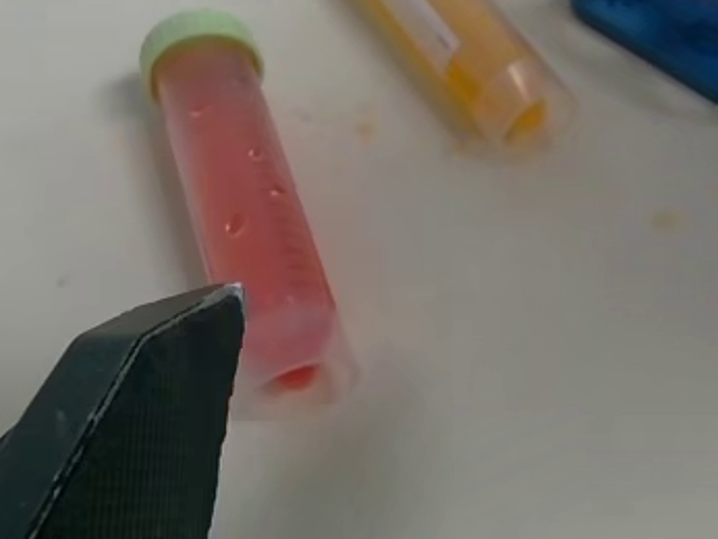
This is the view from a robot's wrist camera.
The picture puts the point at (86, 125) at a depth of 24 cm.
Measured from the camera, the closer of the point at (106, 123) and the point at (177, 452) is the point at (177, 452).
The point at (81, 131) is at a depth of 23 cm.
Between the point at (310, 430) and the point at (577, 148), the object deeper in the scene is the point at (577, 148).
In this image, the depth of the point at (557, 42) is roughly 26 cm.
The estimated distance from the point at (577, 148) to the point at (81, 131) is 14 cm.
